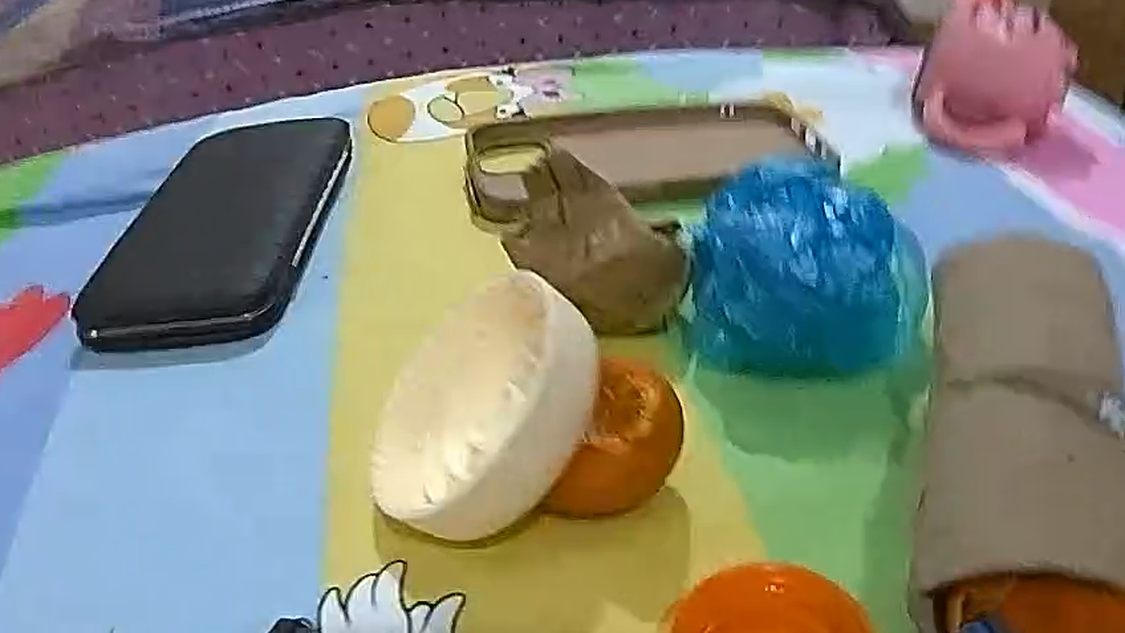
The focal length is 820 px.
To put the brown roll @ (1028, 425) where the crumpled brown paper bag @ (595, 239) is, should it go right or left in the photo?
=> left
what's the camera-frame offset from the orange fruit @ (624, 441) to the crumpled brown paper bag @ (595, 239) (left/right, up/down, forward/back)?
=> left: 0.9 cm / up: 5.3 cm / forward: 5.8 cm
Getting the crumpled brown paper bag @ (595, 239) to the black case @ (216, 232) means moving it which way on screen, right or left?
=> left
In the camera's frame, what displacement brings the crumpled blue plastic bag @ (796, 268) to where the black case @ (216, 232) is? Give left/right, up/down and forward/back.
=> left: 19.3 cm / up: 2.9 cm / forward: 6.9 cm
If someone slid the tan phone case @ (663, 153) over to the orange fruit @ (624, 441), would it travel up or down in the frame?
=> down
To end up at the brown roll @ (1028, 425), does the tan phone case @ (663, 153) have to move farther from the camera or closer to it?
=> closer
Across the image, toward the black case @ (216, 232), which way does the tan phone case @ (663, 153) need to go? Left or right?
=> left
